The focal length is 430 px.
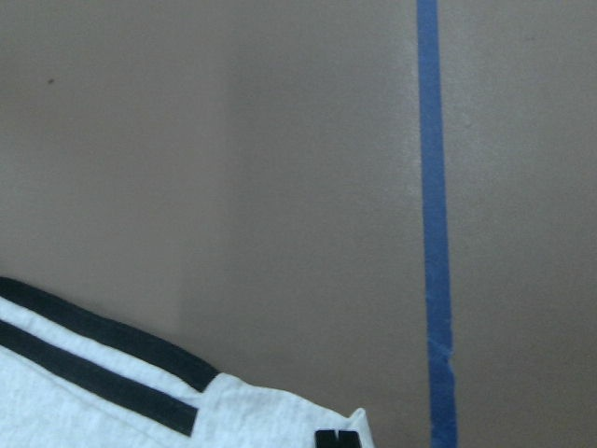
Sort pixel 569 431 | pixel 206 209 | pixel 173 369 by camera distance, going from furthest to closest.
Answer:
pixel 206 209 → pixel 173 369 → pixel 569 431

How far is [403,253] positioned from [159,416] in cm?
12.7

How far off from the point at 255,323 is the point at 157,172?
9.7 centimetres

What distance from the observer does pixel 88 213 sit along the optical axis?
230mm

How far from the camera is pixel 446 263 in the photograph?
188mm

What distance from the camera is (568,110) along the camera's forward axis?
0.197 metres

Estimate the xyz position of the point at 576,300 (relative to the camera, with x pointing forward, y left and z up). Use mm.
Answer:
(174, -112, -31)

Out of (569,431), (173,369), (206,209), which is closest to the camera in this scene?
(569,431)

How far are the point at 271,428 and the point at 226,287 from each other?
65 millimetres

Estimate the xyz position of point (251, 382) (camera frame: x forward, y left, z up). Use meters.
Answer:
(0.190, 0.021, -0.070)

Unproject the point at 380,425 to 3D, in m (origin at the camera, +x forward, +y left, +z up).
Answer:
(0.175, -0.033, -0.082)

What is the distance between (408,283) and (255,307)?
0.070 m

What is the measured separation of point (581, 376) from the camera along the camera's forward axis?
166 mm

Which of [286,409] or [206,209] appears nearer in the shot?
[286,409]

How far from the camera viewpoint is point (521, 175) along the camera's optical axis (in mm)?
193

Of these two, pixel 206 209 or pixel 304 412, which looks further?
pixel 206 209

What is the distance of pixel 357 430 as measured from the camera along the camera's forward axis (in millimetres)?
171

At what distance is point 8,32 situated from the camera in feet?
0.916

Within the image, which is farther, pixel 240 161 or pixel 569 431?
pixel 240 161

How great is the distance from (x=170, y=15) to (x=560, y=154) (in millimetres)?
225

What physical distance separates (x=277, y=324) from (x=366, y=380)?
0.045 m

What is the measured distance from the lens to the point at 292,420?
0.173 meters

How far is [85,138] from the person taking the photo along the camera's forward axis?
244mm
